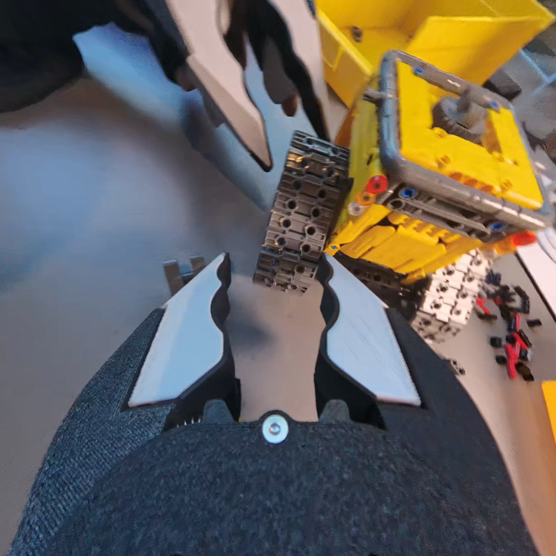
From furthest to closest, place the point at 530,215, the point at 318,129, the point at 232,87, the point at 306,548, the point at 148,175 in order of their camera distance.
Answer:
the point at 148,175 → the point at 318,129 → the point at 232,87 → the point at 530,215 → the point at 306,548

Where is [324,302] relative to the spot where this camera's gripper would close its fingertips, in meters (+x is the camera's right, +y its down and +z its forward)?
(0.022, 0.026, -0.040)

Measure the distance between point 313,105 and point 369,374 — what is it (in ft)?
0.515

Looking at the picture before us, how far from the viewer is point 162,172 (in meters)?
0.200

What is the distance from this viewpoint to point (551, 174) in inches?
14.24

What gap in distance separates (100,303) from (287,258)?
12.5 centimetres

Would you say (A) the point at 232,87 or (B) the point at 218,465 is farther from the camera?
(A) the point at 232,87

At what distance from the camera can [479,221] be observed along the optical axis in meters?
0.107

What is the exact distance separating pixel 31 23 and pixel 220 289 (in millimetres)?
274

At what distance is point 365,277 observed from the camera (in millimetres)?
165

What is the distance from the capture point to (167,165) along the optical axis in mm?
204

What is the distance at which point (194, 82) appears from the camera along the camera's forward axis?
0.128 metres

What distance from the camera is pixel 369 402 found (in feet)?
0.205

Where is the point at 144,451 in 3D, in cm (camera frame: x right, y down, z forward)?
(-2.7, 3.6, 4.8)

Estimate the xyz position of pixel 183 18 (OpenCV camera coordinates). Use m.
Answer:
(-0.046, -0.127, 0.114)

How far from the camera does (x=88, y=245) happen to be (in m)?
0.164

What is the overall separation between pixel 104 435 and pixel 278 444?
0.040 meters

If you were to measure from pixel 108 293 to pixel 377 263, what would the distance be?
181mm

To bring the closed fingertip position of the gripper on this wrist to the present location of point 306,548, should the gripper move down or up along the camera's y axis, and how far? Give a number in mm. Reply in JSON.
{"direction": "down", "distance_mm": 57}

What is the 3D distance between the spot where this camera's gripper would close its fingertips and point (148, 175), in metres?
0.136

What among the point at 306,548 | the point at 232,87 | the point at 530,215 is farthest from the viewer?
the point at 232,87

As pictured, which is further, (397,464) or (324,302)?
(324,302)

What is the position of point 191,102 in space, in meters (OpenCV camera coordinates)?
(-0.088, -0.179, 0.238)

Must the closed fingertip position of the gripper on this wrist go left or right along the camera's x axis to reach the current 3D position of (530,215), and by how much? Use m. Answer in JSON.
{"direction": "right", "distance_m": 0.107}

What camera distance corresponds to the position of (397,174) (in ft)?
0.308

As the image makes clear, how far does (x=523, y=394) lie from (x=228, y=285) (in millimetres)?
272
